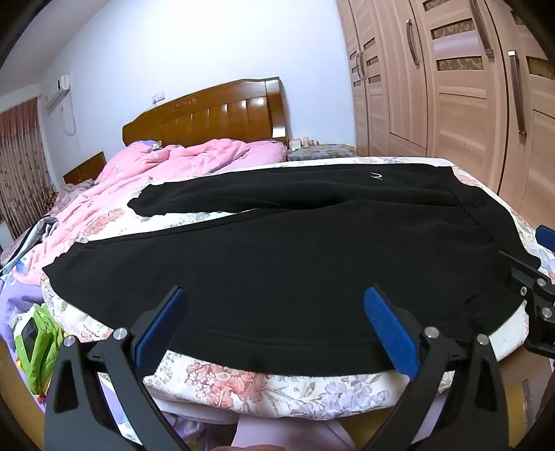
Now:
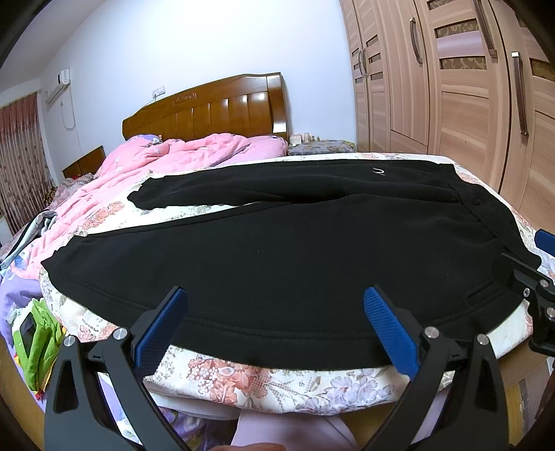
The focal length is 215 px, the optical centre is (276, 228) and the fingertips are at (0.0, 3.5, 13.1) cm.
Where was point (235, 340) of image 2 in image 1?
[233, 347]
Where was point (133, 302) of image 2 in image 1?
[133, 308]
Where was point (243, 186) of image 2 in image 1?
[244, 195]
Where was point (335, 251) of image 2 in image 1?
[335, 259]
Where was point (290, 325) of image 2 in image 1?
[288, 334]
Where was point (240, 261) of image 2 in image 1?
[240, 269]
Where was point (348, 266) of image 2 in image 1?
[347, 275]
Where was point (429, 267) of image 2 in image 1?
[427, 273]
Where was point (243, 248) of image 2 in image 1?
[242, 257]
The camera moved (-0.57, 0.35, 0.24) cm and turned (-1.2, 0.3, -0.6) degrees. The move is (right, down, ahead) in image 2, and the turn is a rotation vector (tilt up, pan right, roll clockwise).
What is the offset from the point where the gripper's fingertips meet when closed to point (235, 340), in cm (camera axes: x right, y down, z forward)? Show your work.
Match in image 1: (233, 347)
Lens distortion: too large to triangulate
Depth by eye: about 16.2 cm
Right of the camera: about -3.6 cm
Down from the camera: about 9.5 cm
Offset = (right, down, depth) - fingertips = (-3.6, 9.5, 16.2) - (0.0, 3.5, 13.1) = (-3.6, 6.0, 3.1) cm
Is that point where the fingertips would close? no
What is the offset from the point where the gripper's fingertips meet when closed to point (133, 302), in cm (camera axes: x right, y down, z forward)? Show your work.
Match in image 1: (133, 308)
Lens distortion: too large to triangulate
Depth by eye: about 20.4 cm
Right of the camera: about -17.2 cm
Down from the camera: about 8.8 cm
Offset = (right, down, depth) - fingertips = (-17.2, 8.8, 20.4) - (0.0, 3.5, 13.1) = (-17.2, 5.3, 7.3) cm
Is that point where the fingertips would close? no
